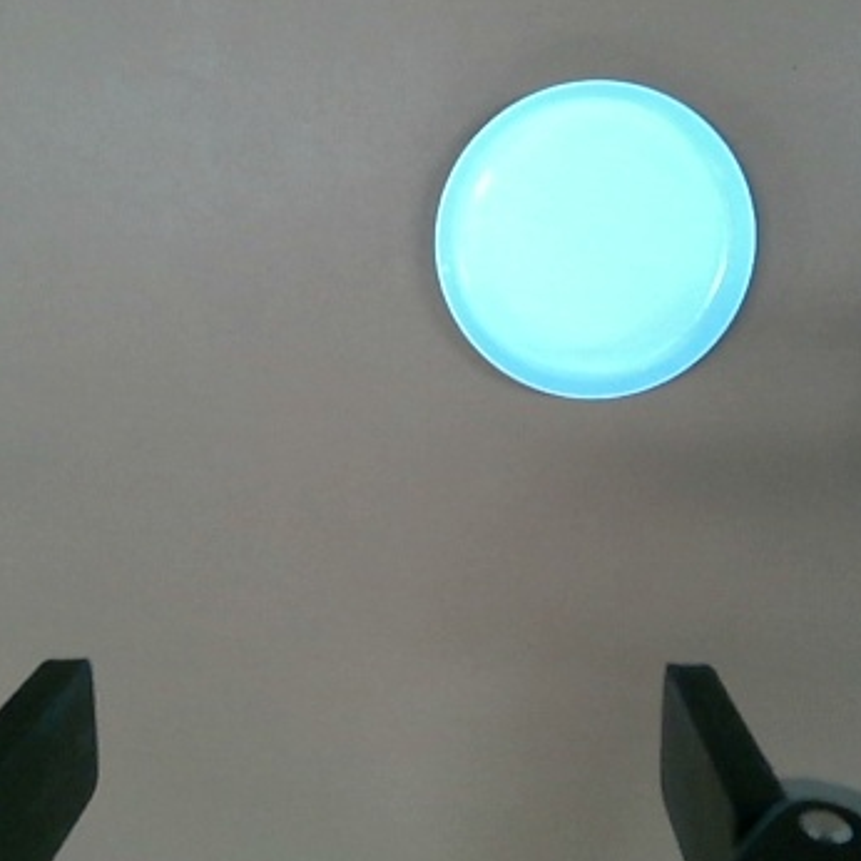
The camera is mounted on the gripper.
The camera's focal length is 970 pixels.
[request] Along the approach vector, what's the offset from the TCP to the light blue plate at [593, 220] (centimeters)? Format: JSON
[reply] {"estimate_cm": 42.2}
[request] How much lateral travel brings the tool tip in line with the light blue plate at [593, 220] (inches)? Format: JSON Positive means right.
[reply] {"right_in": 4.0}
